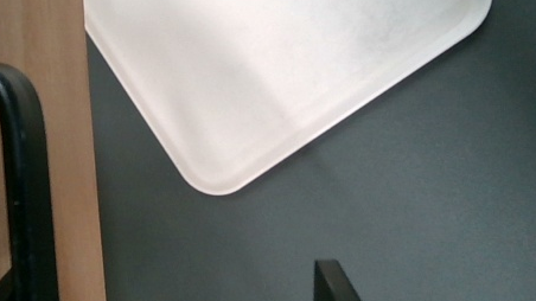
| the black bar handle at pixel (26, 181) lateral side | left |
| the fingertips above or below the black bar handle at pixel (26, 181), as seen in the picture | below |
